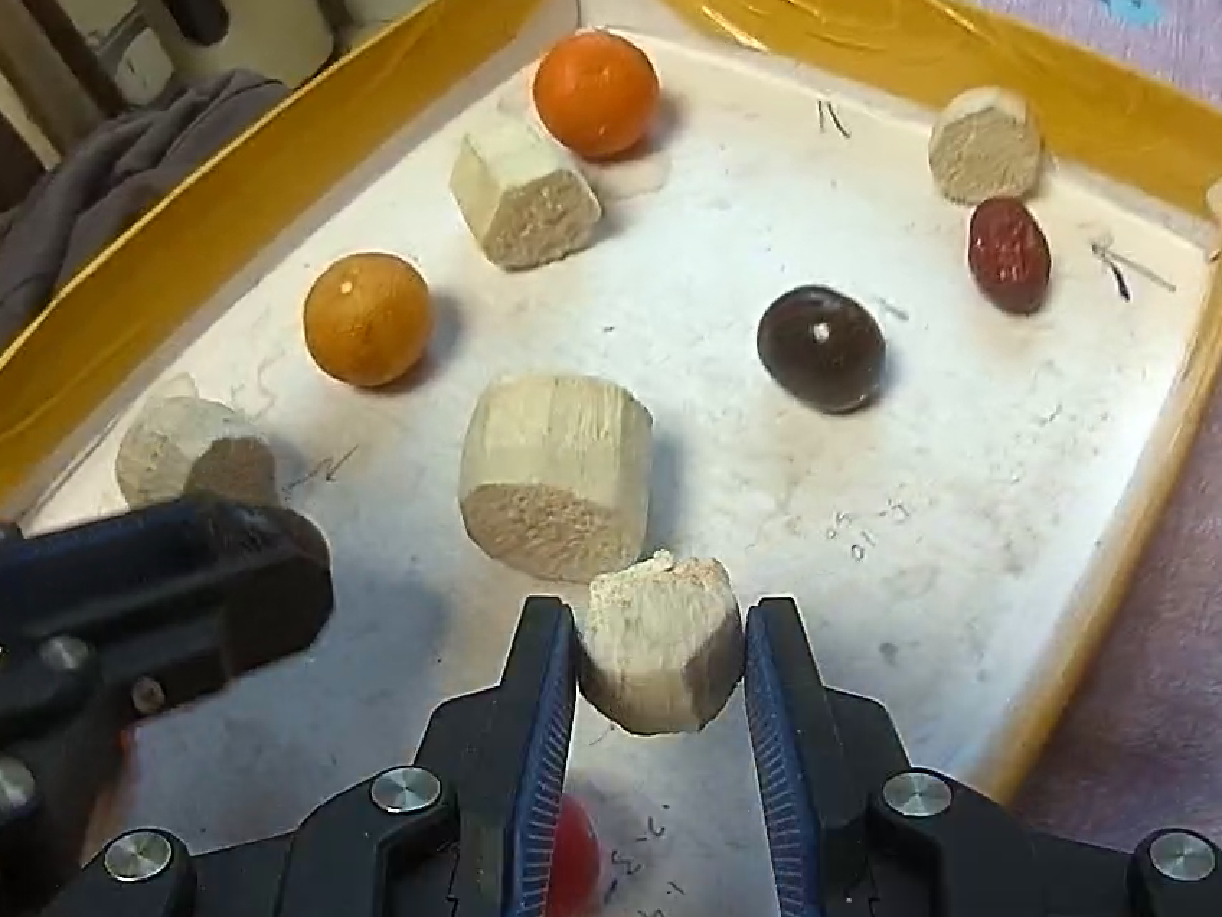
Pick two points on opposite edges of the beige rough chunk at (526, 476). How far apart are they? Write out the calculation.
Actual span ≈ 3.4 cm
Edges: (460, 474), (648, 482)
Span in pixels = sqrt((648 - 460)^2 + (482 - 474)^2) = 188 px
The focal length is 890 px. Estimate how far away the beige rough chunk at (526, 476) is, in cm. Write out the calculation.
Distance = focal length * actual span / span in pixels = 890 * 3.4 / 188 = 16.1 cm
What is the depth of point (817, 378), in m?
0.18
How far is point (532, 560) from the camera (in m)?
0.17
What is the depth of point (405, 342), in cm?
19.8
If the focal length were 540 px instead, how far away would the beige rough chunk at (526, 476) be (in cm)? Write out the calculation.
Distance = focal length * actual span / span in pixels = 540 * 3.4 / 188 = 9.8 cm
